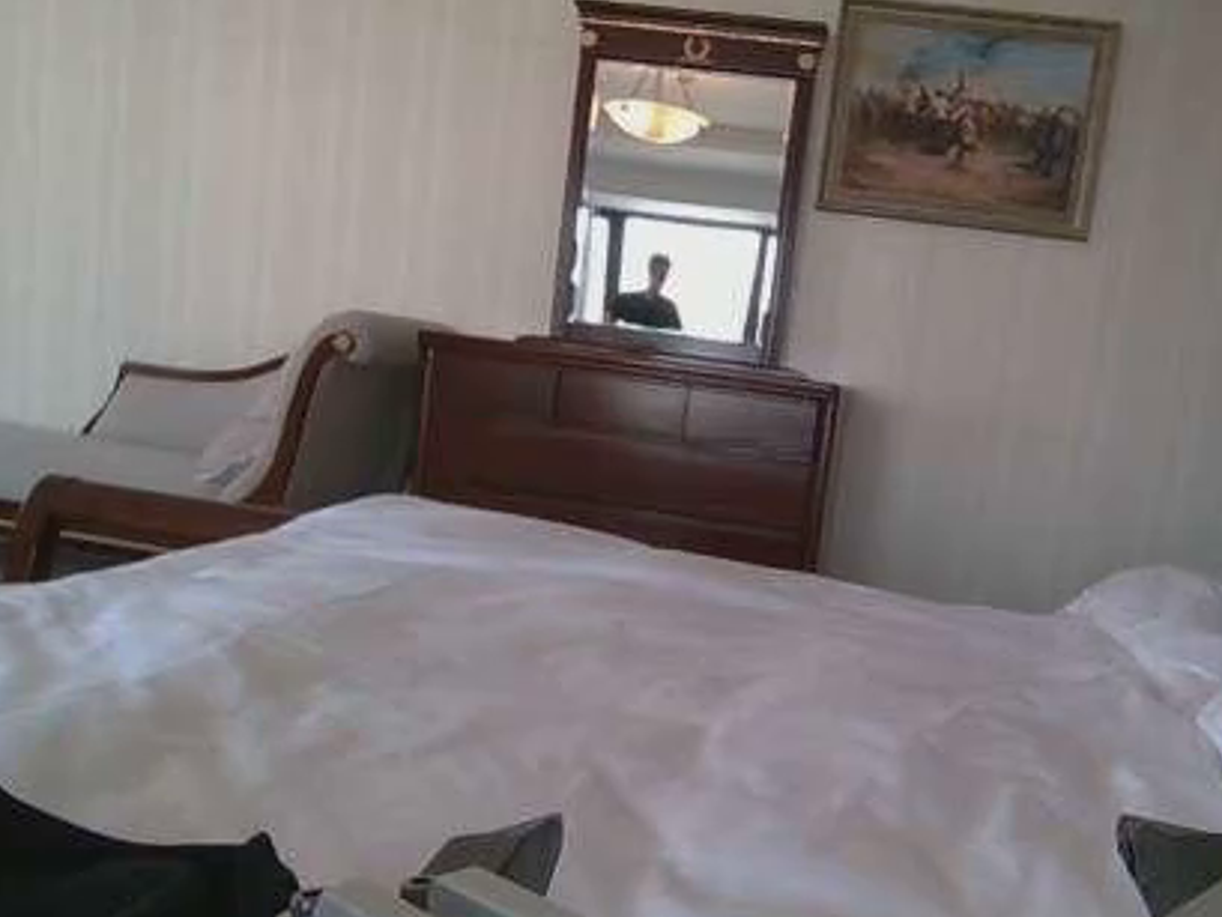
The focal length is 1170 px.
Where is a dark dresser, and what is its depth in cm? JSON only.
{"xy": [658, 449], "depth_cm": 315.2}
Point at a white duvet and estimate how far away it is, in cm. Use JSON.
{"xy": [772, 754], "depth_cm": 81.6}
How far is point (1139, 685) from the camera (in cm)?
113.4
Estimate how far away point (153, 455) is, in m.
3.44
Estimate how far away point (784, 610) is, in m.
1.33
